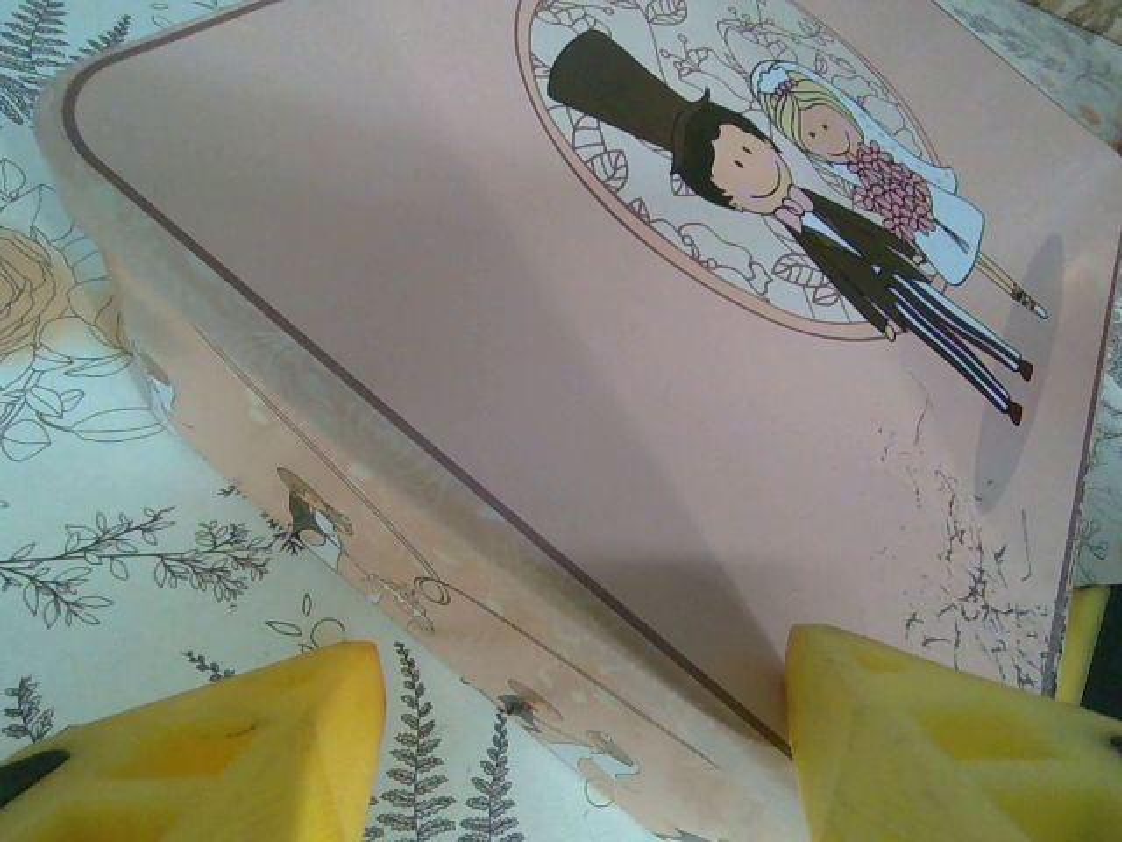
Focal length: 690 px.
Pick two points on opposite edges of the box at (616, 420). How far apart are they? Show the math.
True span ≈ 19.7 cm
Opposite edges: (169, 420), (1089, 420)
Span in pixels = 1089 - 169 = 920 px
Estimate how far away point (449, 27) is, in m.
0.129
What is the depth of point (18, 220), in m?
0.168
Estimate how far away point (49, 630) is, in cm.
13.5
